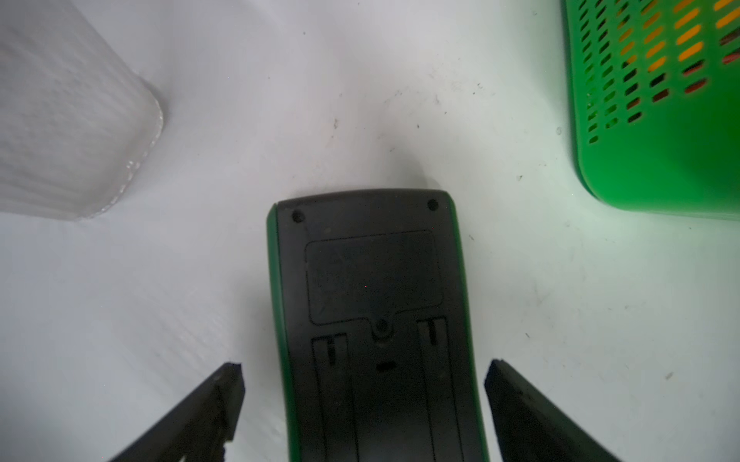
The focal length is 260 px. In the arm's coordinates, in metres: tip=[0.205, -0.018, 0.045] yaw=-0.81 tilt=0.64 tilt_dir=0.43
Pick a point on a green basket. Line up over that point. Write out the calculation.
Green basket: pixel (653, 53)
Where the gripper would land: (361, 365)
Error right in the picture ≈ 0.139 m
Error up in the picture ≈ 0.131 m
Picture right, in the arm's axes = (cos(yaw), sin(yaw)) = (cos(-0.81), sin(-0.81)) = (0.689, -0.724)
Picture up, in the arm's axes = (-sin(yaw), cos(yaw)) = (0.724, 0.689)
Move = error right × picture right + error up × picture up = 0.139 × (0.689, -0.724) + 0.131 × (0.724, 0.689) = (0.191, -0.010) m
Goal = tip + move = (0.205, -0.018) + (0.191, -0.010) = (0.396, -0.028) m
Length of the move = √(0.191² + (-0.010)²) = 0.191 m
Lined up before moving (within 0.02 m)? 0.191 ≥ 0.02, so no
